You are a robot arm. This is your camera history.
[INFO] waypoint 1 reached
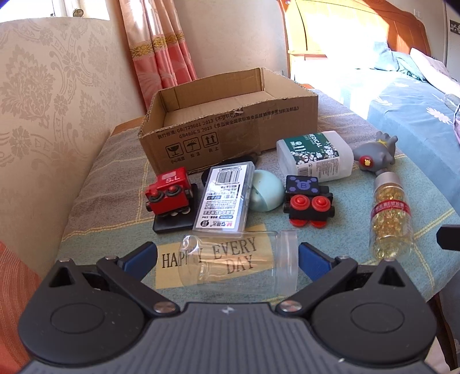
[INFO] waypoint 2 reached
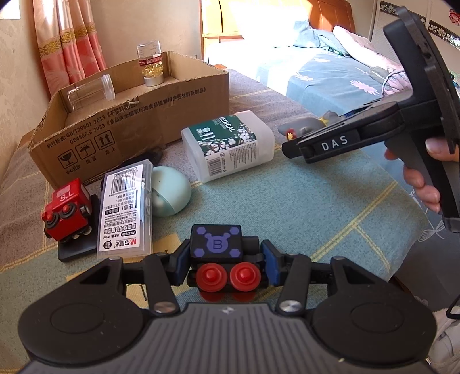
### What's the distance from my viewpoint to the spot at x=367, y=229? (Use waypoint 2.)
17.9 centimeters

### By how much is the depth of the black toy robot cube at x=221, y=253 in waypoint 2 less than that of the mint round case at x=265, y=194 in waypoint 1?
9.2 centimeters

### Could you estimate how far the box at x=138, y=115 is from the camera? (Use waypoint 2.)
20.5 centimeters

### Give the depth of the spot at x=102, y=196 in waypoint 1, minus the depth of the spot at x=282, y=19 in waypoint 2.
-84.0 centimeters

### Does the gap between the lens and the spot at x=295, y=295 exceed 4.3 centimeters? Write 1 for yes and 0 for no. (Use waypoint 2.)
1

